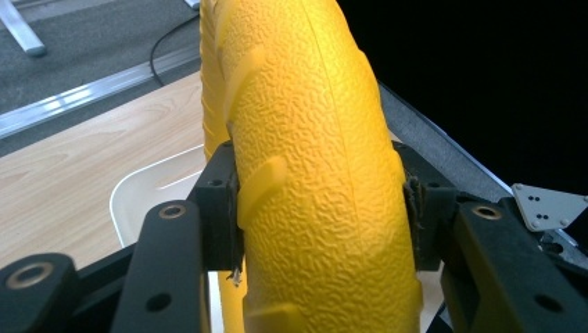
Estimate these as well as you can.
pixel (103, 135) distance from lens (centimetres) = 47
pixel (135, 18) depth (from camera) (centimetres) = 148
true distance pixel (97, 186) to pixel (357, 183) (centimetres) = 47
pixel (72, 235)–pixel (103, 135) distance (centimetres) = 16
